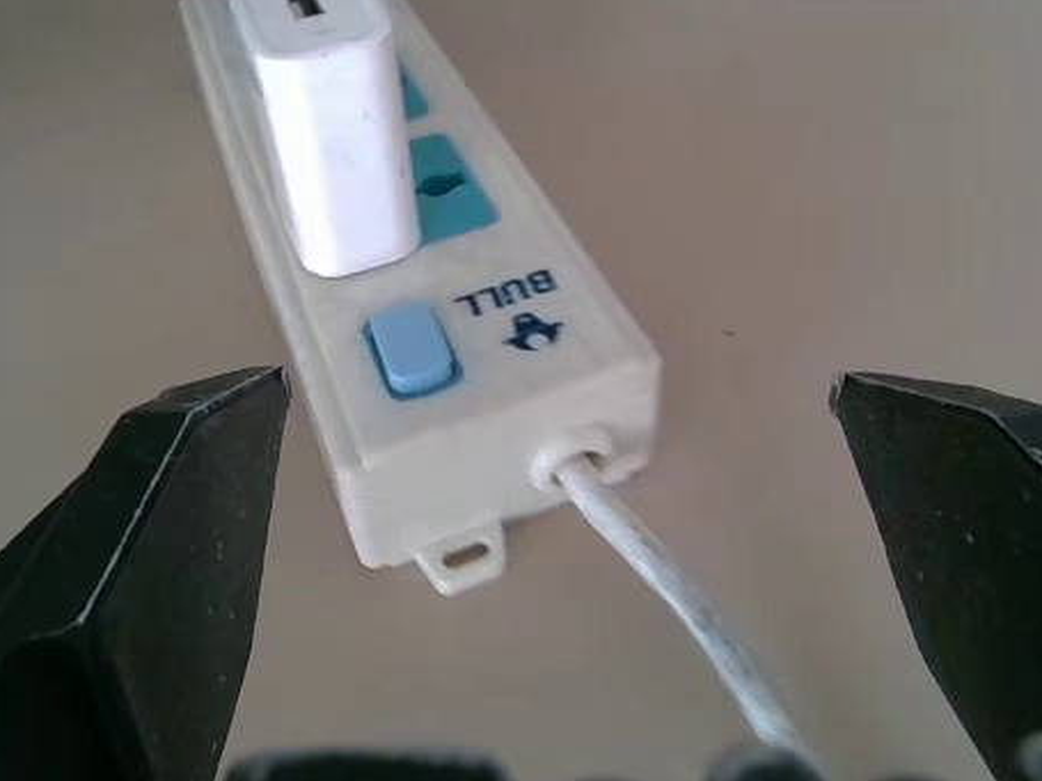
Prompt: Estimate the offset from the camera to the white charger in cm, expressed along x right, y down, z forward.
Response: (-3.2, -5.1, 15.8)

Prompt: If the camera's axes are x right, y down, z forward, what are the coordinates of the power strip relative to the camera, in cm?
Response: (-0.2, 1.0, 16.6)

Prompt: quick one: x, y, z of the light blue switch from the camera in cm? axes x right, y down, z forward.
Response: (-1.5, 0.5, 16.6)

